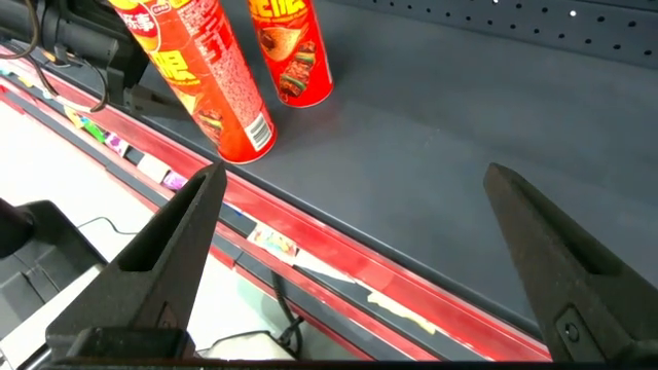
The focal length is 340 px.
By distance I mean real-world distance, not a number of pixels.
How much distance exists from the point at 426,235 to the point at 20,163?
7.153 feet

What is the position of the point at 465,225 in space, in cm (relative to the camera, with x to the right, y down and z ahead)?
(10.8, 3.2, 26.6)

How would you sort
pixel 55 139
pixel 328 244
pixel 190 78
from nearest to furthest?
pixel 190 78 < pixel 328 244 < pixel 55 139

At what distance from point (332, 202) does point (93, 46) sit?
0.861 feet

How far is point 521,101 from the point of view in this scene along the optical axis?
327mm

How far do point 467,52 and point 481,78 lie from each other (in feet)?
0.15

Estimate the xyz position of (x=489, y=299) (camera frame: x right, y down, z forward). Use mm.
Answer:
(113, 79, 234)

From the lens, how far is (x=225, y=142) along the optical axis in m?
0.30

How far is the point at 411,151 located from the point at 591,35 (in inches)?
8.57

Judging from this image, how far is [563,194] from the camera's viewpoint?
26.7 cm

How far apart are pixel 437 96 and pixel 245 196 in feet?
0.72

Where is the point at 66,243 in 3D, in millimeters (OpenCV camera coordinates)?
(-374, 83, 484)

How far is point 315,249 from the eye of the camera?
0.986 ft

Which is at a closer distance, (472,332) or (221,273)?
(472,332)

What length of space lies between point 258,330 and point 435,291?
100.4 centimetres

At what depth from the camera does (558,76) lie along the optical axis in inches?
13.30

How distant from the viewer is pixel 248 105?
0.935 ft

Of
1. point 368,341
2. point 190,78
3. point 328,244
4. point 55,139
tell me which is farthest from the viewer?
point 55,139

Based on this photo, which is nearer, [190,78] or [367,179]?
[190,78]

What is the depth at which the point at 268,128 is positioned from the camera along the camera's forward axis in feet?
1.07

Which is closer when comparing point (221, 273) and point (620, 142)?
point (620, 142)

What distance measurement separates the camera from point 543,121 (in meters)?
0.31

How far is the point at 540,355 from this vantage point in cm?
21.7
